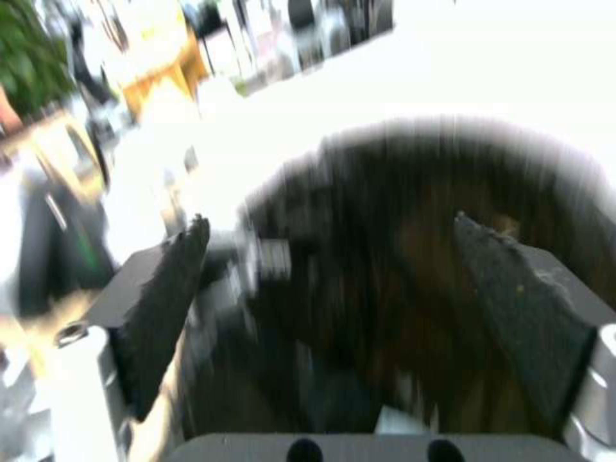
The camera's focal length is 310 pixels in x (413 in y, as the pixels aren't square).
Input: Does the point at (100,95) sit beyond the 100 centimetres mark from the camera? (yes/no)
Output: yes
